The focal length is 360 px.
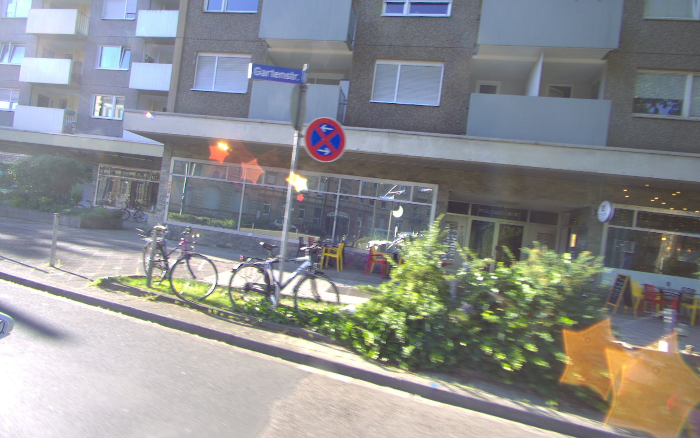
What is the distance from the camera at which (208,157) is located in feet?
42.7

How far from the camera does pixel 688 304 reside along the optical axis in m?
9.11

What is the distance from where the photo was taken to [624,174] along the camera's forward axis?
9.08 m

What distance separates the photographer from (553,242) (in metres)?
13.2

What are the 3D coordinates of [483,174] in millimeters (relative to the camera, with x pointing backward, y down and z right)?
(-11096, -1610, 4067)

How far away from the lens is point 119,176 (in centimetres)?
2351

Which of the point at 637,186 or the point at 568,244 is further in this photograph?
the point at 568,244

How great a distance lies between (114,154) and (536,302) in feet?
70.3

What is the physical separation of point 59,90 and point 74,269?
68.3ft

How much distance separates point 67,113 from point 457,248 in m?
22.4

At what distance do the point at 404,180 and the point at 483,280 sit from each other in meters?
7.75

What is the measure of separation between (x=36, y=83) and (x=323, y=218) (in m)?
20.7

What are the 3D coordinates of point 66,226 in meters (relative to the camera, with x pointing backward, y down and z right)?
(-13.44, -0.08, -10.65)

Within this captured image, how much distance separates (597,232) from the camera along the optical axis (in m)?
10.5

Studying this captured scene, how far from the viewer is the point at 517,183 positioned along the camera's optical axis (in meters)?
10.9

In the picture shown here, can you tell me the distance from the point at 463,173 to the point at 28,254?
11.2m

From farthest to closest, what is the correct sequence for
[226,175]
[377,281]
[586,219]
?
[226,175] → [586,219] → [377,281]

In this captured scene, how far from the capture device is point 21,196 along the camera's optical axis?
51.4ft

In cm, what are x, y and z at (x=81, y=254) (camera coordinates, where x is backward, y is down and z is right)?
(-839, 58, -631)

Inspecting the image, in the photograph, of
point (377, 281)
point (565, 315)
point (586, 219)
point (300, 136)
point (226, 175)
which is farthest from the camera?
point (226, 175)

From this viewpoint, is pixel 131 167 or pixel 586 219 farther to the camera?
pixel 131 167

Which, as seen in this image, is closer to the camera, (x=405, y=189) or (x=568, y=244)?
(x=405, y=189)

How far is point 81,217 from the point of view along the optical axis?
13533 mm
